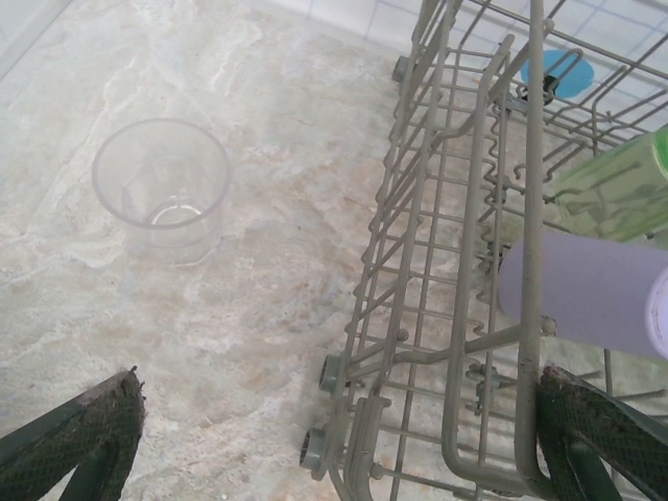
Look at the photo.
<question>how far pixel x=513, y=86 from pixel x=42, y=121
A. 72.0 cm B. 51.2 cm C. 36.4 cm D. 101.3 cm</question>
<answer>B</answer>
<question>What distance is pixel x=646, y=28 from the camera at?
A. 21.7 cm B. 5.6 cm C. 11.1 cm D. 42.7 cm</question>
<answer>D</answer>
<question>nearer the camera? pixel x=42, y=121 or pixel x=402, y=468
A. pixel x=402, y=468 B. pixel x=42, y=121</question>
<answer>A</answer>
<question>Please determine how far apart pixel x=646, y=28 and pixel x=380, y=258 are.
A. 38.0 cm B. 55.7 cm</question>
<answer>A</answer>
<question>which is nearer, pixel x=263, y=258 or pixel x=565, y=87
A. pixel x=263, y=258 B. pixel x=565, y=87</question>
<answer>A</answer>
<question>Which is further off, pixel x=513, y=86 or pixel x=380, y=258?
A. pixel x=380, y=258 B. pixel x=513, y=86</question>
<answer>B</answer>
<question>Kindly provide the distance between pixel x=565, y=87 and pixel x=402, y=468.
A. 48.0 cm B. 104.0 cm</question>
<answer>A</answer>
